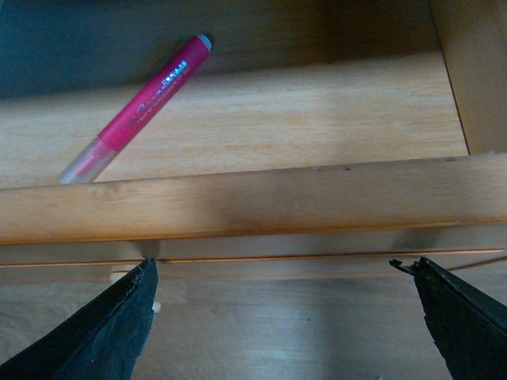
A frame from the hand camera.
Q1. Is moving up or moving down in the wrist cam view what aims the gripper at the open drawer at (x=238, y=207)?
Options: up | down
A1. up

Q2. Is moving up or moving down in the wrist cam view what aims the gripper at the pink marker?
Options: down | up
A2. up

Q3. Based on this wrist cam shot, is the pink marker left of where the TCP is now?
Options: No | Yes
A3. Yes

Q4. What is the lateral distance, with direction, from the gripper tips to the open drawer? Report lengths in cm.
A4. Left by 1.1 cm

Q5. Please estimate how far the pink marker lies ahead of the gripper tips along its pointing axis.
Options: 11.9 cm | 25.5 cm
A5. 11.9 cm

